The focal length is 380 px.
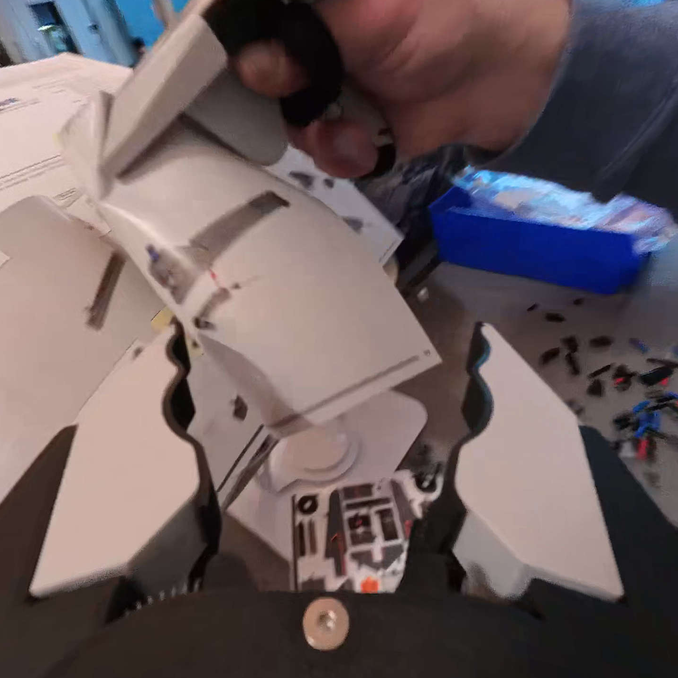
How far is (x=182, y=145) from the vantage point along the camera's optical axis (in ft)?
0.528

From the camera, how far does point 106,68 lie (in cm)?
38.4

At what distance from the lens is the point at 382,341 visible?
167 mm

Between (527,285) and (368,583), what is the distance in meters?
0.479

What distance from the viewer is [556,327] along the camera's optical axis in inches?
20.50

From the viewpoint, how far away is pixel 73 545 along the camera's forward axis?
5.9 centimetres

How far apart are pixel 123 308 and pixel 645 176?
0.317 meters

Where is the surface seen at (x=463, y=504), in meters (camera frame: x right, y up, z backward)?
(0.022, -0.030, -0.068)

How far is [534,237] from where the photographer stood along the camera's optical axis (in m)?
0.552

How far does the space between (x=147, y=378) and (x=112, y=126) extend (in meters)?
0.108

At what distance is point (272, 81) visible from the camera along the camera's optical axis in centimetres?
15.5

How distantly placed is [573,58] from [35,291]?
11.87 inches

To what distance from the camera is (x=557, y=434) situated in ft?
0.271

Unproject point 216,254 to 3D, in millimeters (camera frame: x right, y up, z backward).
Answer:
(-49, 33, -152)

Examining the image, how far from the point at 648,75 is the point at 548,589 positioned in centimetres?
25.4

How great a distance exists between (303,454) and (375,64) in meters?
0.361

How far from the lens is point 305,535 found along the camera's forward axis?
1.198ft

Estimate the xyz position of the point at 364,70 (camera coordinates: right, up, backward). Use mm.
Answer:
(12, 124, -185)
